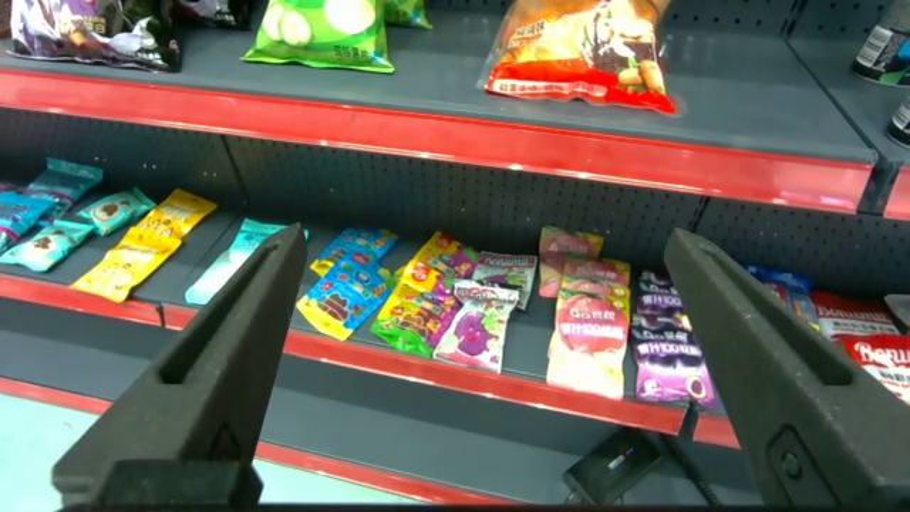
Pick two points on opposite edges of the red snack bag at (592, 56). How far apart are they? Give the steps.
Real size ~ 15.4 cm
Edges: (491, 56), (656, 56)
Size in pixels = 656 - 491 = 165 px
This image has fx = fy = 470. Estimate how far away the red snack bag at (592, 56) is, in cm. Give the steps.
Distance = focal length * real size / size in pixels = 470 * 15.4 / 165 = 43.9 cm
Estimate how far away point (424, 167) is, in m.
0.835
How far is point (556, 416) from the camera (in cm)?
104.1
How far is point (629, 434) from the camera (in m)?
0.998
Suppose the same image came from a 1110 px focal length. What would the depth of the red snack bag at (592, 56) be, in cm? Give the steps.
Distance = focal length * real size / size in pixels = 1110 * 15.4 / 165 = 103.6 cm
